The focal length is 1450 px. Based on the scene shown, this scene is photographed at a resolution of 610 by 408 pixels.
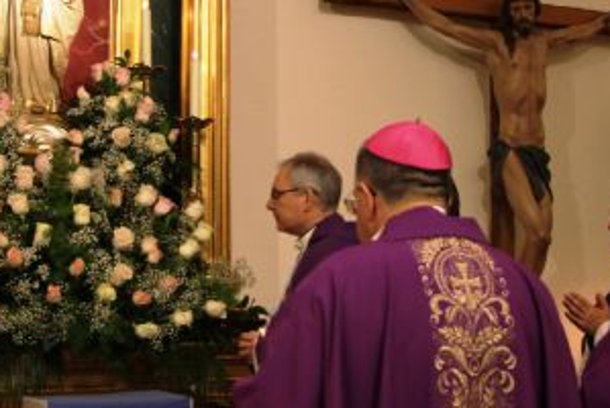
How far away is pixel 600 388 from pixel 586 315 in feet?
2.17

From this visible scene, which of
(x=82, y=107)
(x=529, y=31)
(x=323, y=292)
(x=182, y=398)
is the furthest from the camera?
(x=529, y=31)

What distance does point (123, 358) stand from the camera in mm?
5551

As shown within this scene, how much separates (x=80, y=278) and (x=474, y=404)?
7.37 feet

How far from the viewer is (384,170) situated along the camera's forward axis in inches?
147

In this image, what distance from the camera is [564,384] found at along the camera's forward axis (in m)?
3.69

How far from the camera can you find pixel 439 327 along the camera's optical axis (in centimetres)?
358

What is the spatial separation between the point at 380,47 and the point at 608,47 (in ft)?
5.39

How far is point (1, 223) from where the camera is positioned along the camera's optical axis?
5.44 metres

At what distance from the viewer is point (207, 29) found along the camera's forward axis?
6.89m

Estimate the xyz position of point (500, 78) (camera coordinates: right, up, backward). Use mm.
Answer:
(1088, 698, -8067)

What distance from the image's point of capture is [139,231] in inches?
226

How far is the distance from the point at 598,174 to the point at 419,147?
17.0ft

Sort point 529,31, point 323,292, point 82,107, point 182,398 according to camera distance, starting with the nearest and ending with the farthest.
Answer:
point 323,292
point 182,398
point 82,107
point 529,31

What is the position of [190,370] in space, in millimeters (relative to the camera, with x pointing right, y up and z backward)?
(-460, -668, -5825)

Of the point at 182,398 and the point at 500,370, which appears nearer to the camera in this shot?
the point at 500,370

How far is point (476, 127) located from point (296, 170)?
9.39 feet

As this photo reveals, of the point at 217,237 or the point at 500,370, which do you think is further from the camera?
the point at 217,237

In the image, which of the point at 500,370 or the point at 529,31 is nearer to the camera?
the point at 500,370

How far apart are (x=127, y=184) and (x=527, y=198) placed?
111 inches

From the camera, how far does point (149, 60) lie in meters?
6.86

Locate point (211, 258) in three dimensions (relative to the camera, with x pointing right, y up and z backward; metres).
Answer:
(-0.43, -0.25, -6.70)

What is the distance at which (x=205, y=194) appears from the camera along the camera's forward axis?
679cm
